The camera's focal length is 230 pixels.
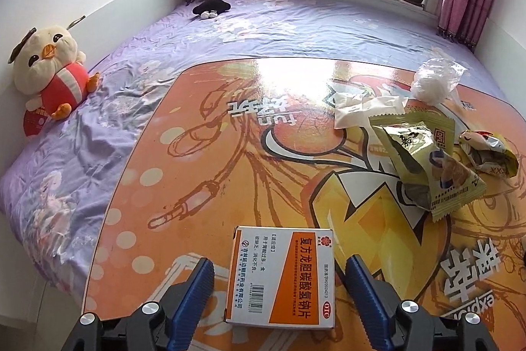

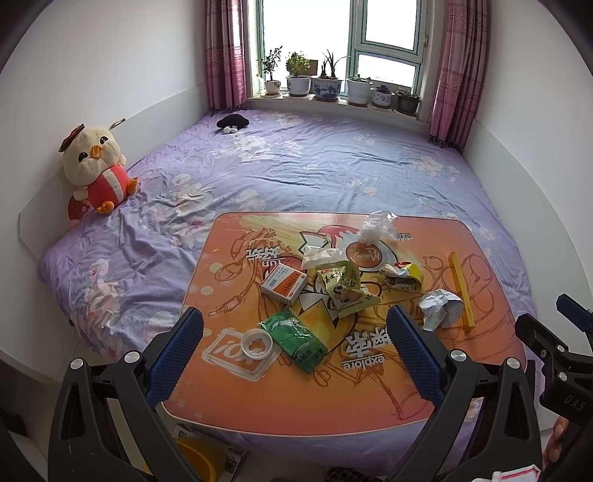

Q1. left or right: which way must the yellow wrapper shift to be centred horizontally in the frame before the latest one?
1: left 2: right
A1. 1

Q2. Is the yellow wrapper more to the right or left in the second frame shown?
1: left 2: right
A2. 2

